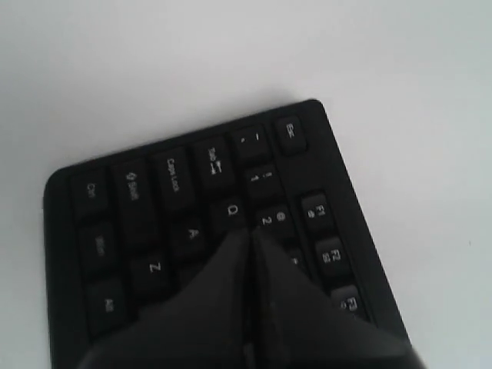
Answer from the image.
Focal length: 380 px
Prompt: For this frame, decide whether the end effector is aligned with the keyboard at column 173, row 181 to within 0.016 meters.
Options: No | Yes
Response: No

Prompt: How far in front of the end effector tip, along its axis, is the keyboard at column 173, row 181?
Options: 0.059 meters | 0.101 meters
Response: 0.059 meters

